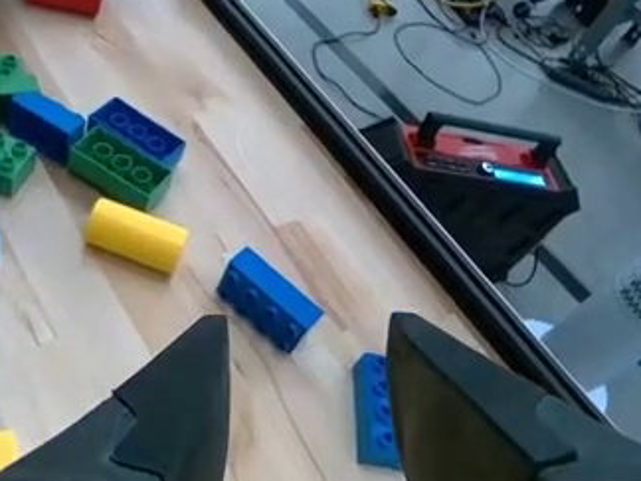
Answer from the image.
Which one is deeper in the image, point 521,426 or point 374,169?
Point 374,169 lies farther out.
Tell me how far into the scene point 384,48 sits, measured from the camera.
I'd say 262.6 centimetres.
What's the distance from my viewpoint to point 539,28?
Roughly 329.8 centimetres.
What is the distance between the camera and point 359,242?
Somewhere near 49.3 centimetres.
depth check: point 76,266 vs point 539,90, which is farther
Looks like point 539,90.
